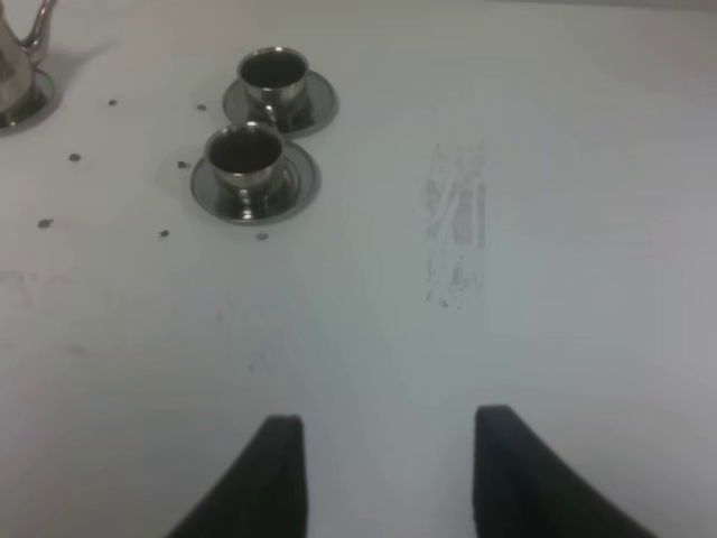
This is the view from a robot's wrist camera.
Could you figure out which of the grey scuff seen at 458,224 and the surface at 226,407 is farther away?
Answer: grey scuff seen at 458,224
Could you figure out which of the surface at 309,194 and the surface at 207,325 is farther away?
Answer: surface at 309,194
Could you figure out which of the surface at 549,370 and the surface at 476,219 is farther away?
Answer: surface at 476,219
